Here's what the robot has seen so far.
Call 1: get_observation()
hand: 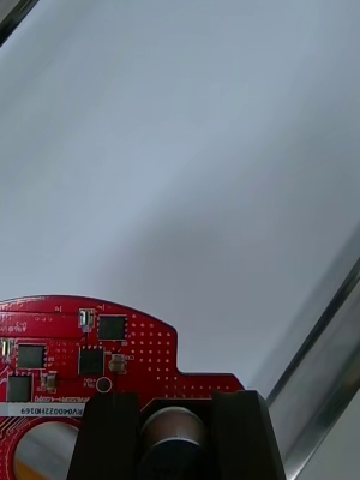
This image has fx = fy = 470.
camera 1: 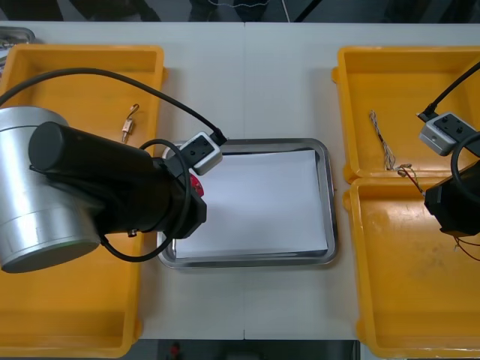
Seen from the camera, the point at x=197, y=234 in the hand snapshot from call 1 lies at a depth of 24 centimetres.
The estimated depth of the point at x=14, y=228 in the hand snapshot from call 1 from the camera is 23 centimetres.
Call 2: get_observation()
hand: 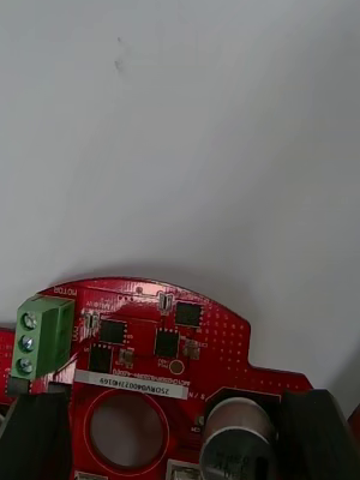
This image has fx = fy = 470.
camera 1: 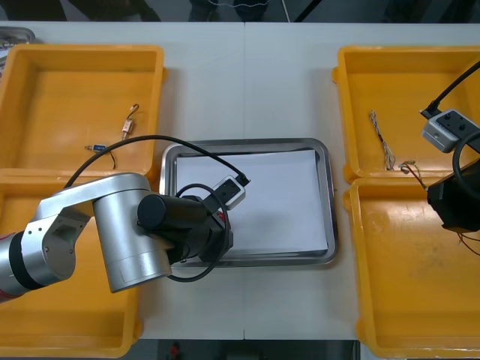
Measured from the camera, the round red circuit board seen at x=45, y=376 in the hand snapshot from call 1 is 11 centimetres away.
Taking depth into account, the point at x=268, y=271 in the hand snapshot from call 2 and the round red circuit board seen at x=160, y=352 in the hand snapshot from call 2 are 4 centimetres apart.
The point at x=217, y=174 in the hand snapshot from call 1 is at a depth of 24 centimetres.
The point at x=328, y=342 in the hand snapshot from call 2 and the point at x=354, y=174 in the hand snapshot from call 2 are 5 centimetres apart.
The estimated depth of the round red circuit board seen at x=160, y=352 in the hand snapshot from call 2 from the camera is 12 centimetres.
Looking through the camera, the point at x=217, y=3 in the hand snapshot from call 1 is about 23 centimetres away.
